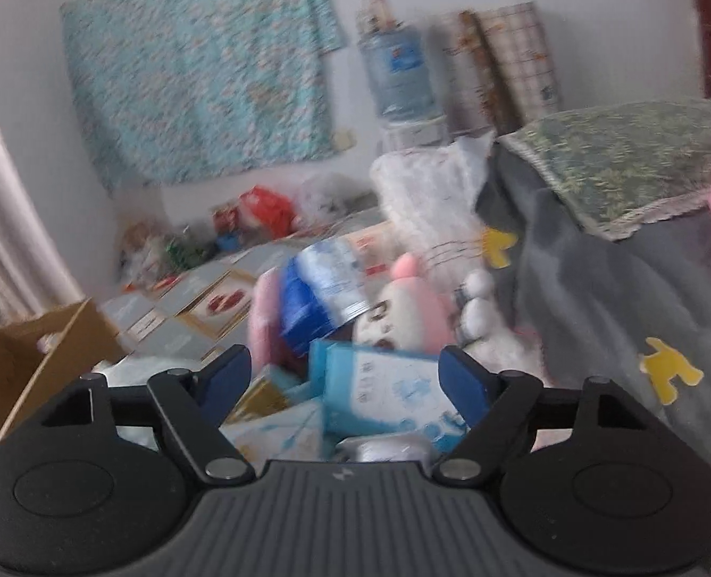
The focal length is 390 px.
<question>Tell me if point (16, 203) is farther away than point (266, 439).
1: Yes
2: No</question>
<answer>1: Yes</answer>
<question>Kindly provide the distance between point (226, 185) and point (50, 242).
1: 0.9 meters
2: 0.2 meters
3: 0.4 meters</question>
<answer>1: 0.9 meters</answer>
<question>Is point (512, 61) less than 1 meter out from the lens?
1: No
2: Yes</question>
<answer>1: No</answer>
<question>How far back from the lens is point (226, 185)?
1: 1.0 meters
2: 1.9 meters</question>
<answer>2: 1.9 meters</answer>
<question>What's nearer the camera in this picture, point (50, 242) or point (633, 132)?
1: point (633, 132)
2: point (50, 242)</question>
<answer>1: point (633, 132)</answer>
